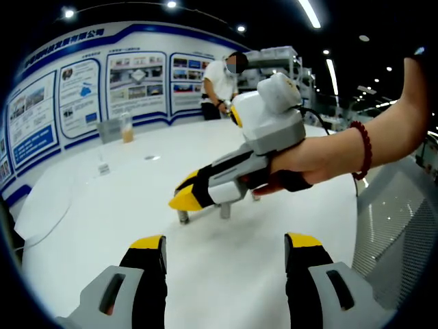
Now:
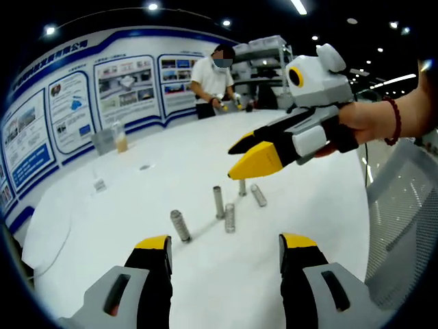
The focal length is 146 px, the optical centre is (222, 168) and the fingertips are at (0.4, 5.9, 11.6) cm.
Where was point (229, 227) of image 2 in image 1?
[225, 215]
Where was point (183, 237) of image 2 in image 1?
[182, 218]
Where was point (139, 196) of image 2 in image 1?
[142, 183]
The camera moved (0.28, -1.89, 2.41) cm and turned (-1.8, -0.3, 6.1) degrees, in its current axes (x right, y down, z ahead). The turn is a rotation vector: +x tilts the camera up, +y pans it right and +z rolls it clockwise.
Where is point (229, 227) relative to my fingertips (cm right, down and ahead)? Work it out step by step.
Match in image 1: (225, 215)
Lens distortion: small
Without the rotation = (225, 215) rotated by (1.8, 0.3, -6.1) degrees = (230, 209)
Shift in y = 209 - 227 = -18 px
Pixels from centre = 209 - 168 = 41 px
Depth = (focal length * move down - pixels from centre * move ahead) / shift = (146 * (-1.89) - 41 * 2.41) / (-18) = (-275.94 - 98.81) / (-18) = -374.75 / (-18) = 20.8 cm
Right of the camera ≈ 1.0 cm
Down from the camera ≈ 8.9 cm
Offset = (right, down, depth) - fingertips = (1.0, 8.9, 20.8) - (0.4, 5.9, 11.6) = (0.6, 3.0, 9.2) cm
Between the fingers? no
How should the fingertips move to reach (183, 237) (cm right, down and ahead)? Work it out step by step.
Match in image 1: (182, 218)
Lens distortion: too large to triangulate
Depth ≈ 18.2 cm
Right of the camera ≈ -5.4 cm
Down from the camera ≈ 9.7 cm
Offset = (right, down, depth) - fingertips = (-5.4, 9.7, 18.2) - (0.4, 5.9, 11.6) = (-5.8, 3.8, 6.6) cm
Between the fingers? no
